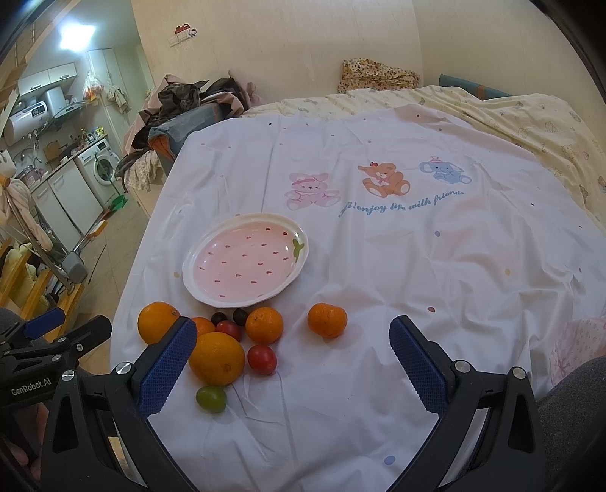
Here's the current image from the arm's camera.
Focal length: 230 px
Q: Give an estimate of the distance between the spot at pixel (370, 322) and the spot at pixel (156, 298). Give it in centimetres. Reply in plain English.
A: About 30.5 cm apart.
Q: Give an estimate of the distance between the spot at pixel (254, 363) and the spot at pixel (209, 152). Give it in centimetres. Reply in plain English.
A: About 58.5 cm apart.
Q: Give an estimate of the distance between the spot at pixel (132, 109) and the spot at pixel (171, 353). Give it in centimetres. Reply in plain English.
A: About 361.2 cm apart.
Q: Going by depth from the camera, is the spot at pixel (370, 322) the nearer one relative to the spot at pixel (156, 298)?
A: Yes
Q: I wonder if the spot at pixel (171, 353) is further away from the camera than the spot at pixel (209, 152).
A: No
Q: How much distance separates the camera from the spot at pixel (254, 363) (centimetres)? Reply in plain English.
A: Close to 22.3 cm.
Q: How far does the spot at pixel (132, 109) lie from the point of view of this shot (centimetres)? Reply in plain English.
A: 217.6 cm or so.
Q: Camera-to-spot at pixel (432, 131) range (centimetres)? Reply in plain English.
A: Roughly 62.0 cm from the viewpoint.
